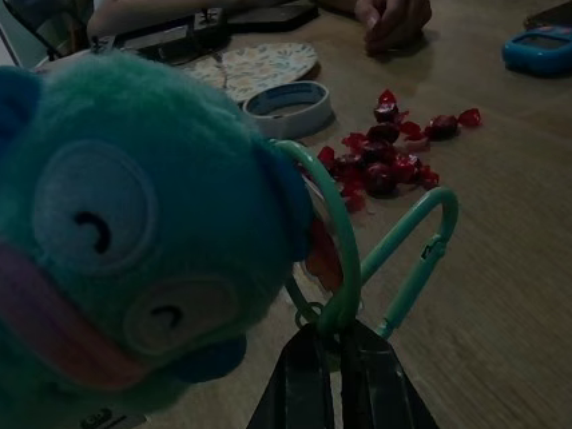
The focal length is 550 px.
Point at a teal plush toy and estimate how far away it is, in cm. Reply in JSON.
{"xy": [82, 242], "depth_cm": 9.0}
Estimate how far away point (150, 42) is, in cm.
73.5
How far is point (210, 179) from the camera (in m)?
0.093
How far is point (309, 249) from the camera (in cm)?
10.3
